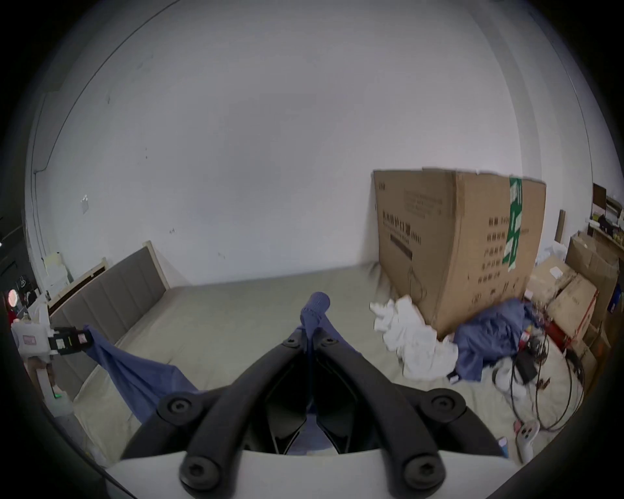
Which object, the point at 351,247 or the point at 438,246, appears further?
the point at 351,247

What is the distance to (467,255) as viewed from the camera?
34.9 cm

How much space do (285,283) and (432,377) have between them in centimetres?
78.4

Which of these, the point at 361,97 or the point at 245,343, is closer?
the point at 245,343

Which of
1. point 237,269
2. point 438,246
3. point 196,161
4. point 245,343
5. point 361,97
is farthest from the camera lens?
point 237,269

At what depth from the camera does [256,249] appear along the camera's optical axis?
1.02m

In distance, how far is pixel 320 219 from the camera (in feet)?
3.14

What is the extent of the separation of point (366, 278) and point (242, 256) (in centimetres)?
70.7

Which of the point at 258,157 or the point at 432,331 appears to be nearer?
the point at 432,331

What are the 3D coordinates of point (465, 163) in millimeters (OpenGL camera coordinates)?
(923, 524, -779)

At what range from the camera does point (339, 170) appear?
859 millimetres

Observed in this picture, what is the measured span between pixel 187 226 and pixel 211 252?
23.3cm

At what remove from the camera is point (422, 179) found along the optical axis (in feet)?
1.41

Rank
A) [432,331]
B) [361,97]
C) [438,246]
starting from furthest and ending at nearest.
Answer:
[361,97]
[432,331]
[438,246]

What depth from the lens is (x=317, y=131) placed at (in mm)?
785

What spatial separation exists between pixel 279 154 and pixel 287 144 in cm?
6.6

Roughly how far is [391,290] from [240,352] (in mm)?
657

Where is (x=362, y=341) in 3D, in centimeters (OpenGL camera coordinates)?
(16.2, -29.6, -54.0)

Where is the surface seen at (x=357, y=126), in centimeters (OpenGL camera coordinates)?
(22.4, 61.1, -76.9)

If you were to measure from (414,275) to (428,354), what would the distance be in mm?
273

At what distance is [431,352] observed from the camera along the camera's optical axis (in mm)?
390

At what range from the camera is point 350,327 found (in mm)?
604

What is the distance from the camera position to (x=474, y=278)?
372mm
